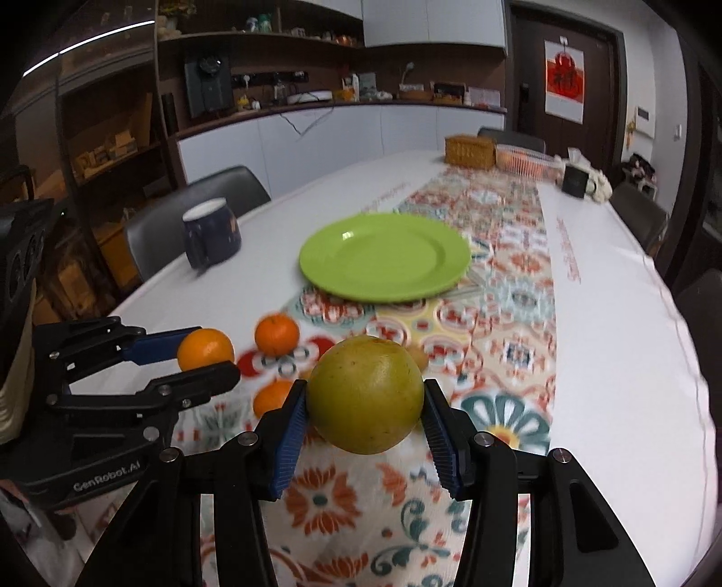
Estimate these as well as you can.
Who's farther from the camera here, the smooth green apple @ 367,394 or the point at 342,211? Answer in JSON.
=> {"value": "point at 342,211"}
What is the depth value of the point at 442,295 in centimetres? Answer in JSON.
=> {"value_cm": 30.2}
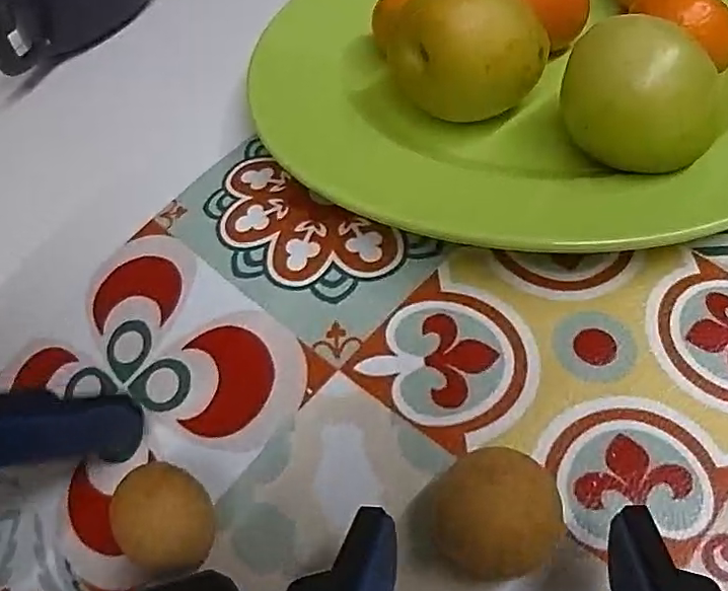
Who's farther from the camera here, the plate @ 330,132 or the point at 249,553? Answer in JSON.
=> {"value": "plate @ 330,132"}
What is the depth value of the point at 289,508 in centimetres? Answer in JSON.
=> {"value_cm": 14.6}
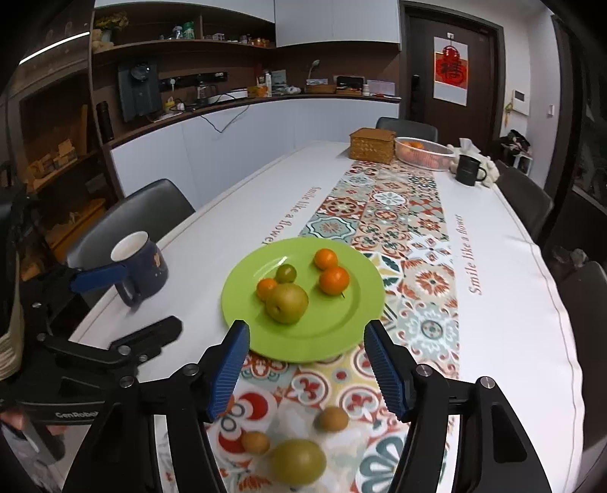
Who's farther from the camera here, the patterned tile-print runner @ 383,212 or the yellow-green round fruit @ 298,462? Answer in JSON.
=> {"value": "patterned tile-print runner"}
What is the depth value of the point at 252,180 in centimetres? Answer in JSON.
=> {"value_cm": 67.9}
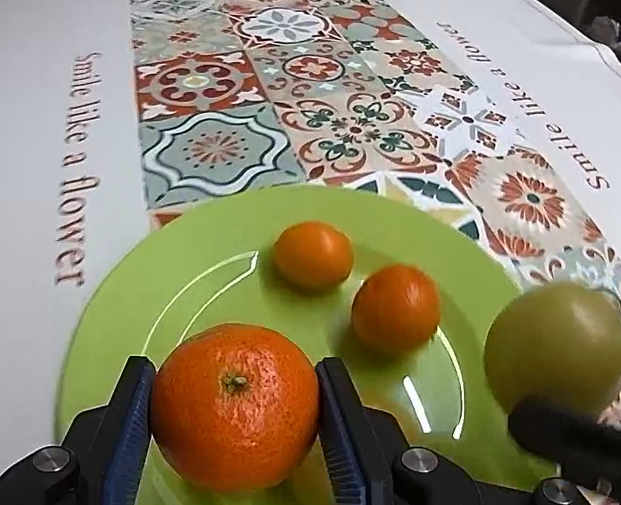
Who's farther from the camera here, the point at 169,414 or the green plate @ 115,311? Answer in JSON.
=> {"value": "green plate @ 115,311"}
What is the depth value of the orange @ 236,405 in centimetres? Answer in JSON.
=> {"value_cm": 9.7}
